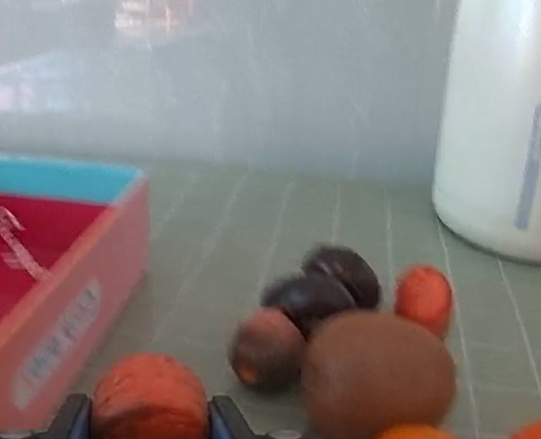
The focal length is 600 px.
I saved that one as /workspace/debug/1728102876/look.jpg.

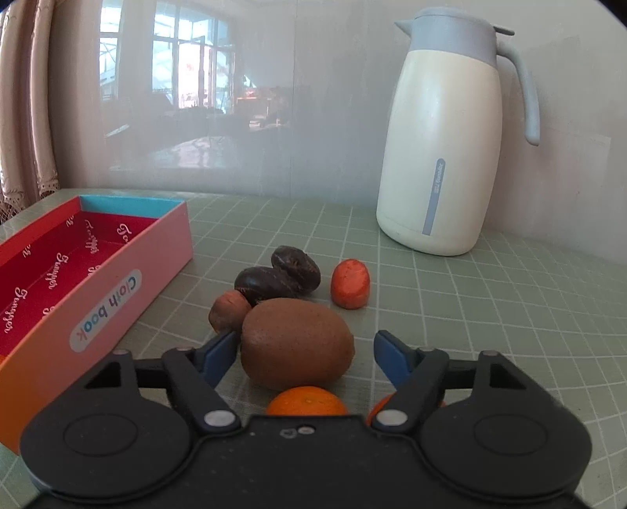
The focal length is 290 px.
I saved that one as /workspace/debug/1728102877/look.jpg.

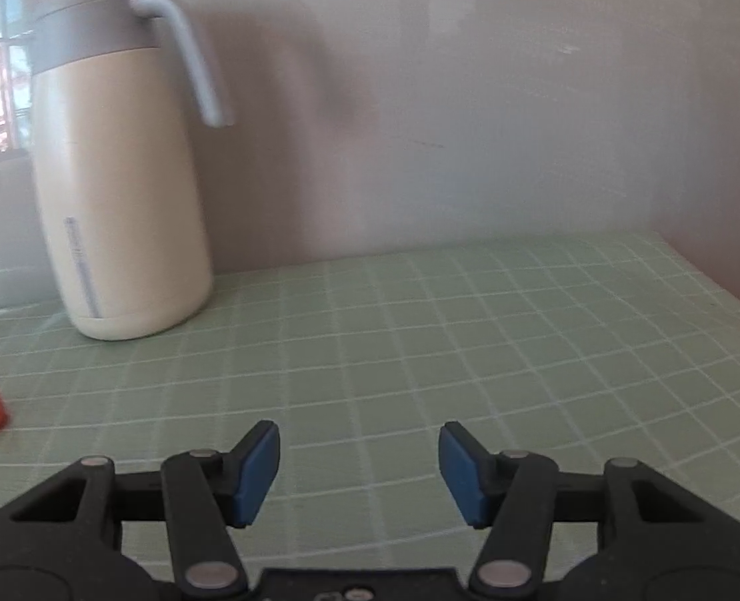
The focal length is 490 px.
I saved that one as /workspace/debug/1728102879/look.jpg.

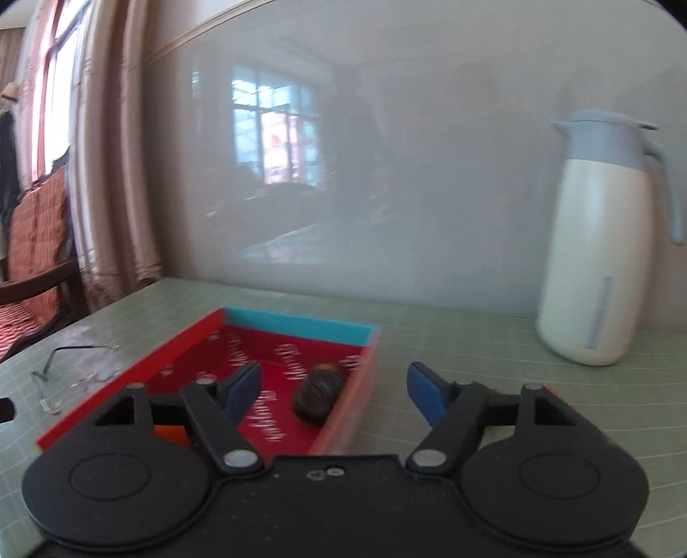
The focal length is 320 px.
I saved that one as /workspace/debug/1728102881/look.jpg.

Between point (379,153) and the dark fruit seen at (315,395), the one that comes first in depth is the dark fruit seen at (315,395).
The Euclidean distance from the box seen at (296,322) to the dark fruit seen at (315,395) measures 82 mm.
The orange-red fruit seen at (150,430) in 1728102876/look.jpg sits 105 mm from the camera.
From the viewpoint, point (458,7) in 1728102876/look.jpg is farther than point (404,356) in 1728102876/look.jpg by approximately 160 mm.
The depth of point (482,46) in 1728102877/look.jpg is 178 mm.
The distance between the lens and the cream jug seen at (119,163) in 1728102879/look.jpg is 291 mm.
